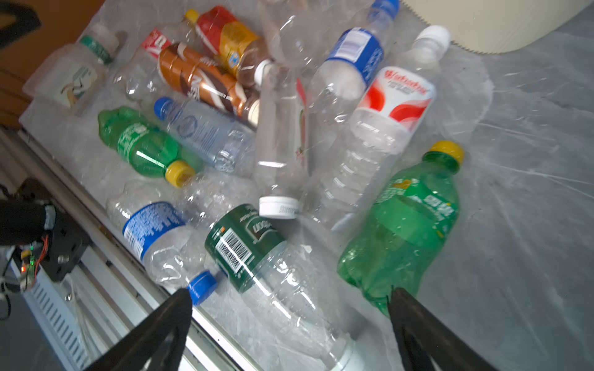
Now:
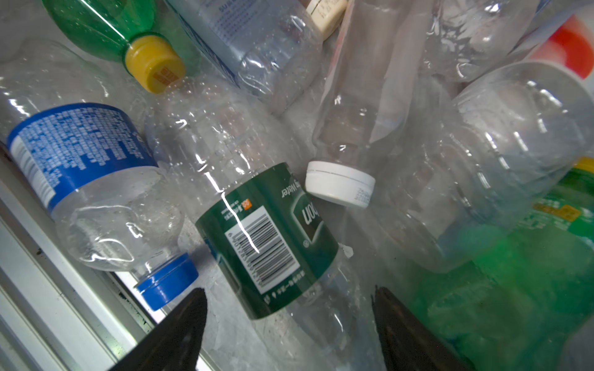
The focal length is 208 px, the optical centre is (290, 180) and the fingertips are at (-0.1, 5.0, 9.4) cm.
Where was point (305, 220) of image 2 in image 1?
[254, 230]
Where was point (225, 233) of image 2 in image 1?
[215, 247]
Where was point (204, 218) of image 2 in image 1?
[206, 242]
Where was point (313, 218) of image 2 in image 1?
[261, 228]
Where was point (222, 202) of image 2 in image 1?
[212, 231]
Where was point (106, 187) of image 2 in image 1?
[164, 241]
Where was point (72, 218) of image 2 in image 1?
[150, 259]
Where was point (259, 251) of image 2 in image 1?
[231, 250]
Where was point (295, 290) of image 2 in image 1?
[251, 265]
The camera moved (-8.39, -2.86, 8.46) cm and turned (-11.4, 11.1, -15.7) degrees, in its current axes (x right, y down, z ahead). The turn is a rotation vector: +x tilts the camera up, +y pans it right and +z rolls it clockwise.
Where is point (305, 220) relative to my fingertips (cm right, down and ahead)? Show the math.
Same point in image 1: (254, 230)
Lens distortion: small
Without the rotation = (254, 230) rotated by (11.4, -11.1, 15.7) degrees = (205, 172)
Shift in x = 205 - 305 = -100 px
Pixels from centre = 205 - 290 = -85 px
Depth = (focal length · move right - pixels from centre · move ahead) / shift = (208 · (-8.39) - (-85) · 8.46) / (-100) = (-1745.12 - (-719.1)) / (-100) = -1026.02 / (-100) = 10.3 cm
Right of the camera = (x - centre x) · depth / focal length = (305 - 290) · 10.3 / 208 = 0.7 cm
Down from the camera = (y - centre y) · depth / focal length = (220 - 180) · 10.3 / 208 = 2.0 cm
From the fingertips = (right, down, depth) - fingertips = (0.7, 2.0, 10.3) - (-0.1, 5.0, 9.4) = (0.8, -3.0, 0.9) cm
Would the fingertips close on that exact spot? no
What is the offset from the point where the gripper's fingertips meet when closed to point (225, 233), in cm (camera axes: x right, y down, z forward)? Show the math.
Same point in image 1: (215, 247)
Lens distortion: small
Without the rotation = (215, 247) rotated by (11.4, -11.1, 15.7) degrees = (158, 179)
Shift in x = 158 - 225 = -67 px
Pixels from centre = 158 - 290 = -132 px
Depth = (focal length · move right - pixels from centre · move ahead) / shift = (208 · (-8.39) - (-132) · 8.46) / (-67) = (-1745.12 - (-1116.72)) / (-67) = -628.4 / (-67) = 9.4 cm
Right of the camera = (x - centre x) · depth / focal length = (225 - 290) · 9.4 / 208 = -2.9 cm
Down from the camera = (y - centre y) · depth / focal length = (233 - 180) · 9.4 / 208 = 2.4 cm
From the fingertips = (right, down, depth) - fingertips = (-2.9, 2.4, 9.4) - (-0.1, 5.0, 9.4) = (-2.8, -2.6, 0.0) cm
Would the fingertips close on that exact spot? no
